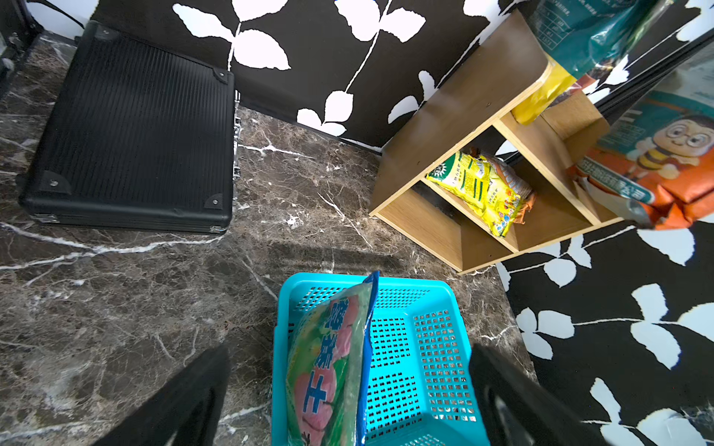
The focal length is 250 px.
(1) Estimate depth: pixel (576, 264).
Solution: around 72.4 cm
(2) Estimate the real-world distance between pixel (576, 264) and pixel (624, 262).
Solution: around 9.7 cm
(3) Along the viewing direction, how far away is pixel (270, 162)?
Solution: around 50.9 cm
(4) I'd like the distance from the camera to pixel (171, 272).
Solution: around 34.3 cm
